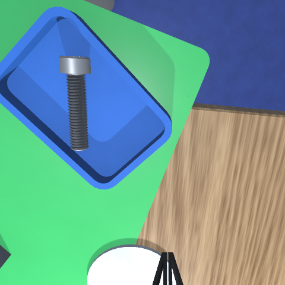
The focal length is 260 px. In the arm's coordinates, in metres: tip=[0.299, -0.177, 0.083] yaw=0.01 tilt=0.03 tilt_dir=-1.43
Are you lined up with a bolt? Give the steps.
Bolt: at (76, 98)
Where the gripper would land: (166, 174)
Offset right in the picture ≈ -0.075 m
Offset up in the picture ≈ 0.081 m
Picture right, in the arm's axes = (cos(yaw), sin(yaw)) = (cos(0.01), sin(0.01)) = (1.000, 0.010)
Picture up, in the arm's axes = (-sin(yaw), cos(yaw)) = (-0.010, 1.000)
Move = offset right * picture right + offset up * picture up = -0.075 * (1.000, 0.010) + 0.081 * (-0.010, 1.000) = (-0.076, 0.080) m
Goal = tip + move = (0.299, -0.177) + (-0.076, 0.080) = (0.223, -0.097) m
Distance to move = sqrt((-0.076)^2 + 0.080^2) = 0.110 m
Lined up (within 0.02 m)? 0.110 >= 0.02, so no
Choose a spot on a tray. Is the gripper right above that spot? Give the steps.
Tray: at (107, 98)
Where the gripper would land: (166, 174)
Offset right in the picture ≈ -0.053 m
Offset up in the picture ≈ 0.079 m
Picture right, in the arm's axes = (cos(yaw), sin(yaw)) = (cos(0.01), sin(0.01)) = (1.000, 0.010)
Picture up, in the arm's axes = (-sin(yaw), cos(yaw)) = (-0.010, 1.000)
Move = offset right * picture right + offset up * picture up = -0.053 * (1.000, 0.010) + 0.079 * (-0.010, 1.000) = (-0.054, 0.078) m
Goal = tip + move = (0.299, -0.177) + (-0.054, 0.078) = (0.245, -0.099) m
Distance to move = sqrt((-0.054)^2 + 0.078^2) = 0.095 m
Lined up (within 0.02 m)? 0.095 >= 0.02, so no
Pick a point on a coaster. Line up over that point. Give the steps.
Coaster: at (126, 266)
Where the gripper would land: (166, 174)
Offset right in the picture ≈ -0.046 m
Offset up in the picture ≈ -0.113 m
Picture right, in the arm's axes = (cos(yaw), sin(yaw)) = (cos(0.01), sin(0.01)) = (1.000, 0.010)
Picture up, in the arm's axes = (-sin(yaw), cos(yaw)) = (-0.010, 1.000)
Move = offset right * picture right + offset up * picture up = -0.046 * (1.000, 0.010) + (-0.113) * (-0.010, 1.000) = (-0.045, -0.113) m
Goal = tip + move = (0.299, -0.177) + (-0.045, -0.113) = (0.254, -0.290) m
Distance to move = sqrt((-0.045)^2 + (-0.113)^2) = 0.122 m
Lined up to begin with (within 0.02 m)? 0.122 >= 0.02, so no
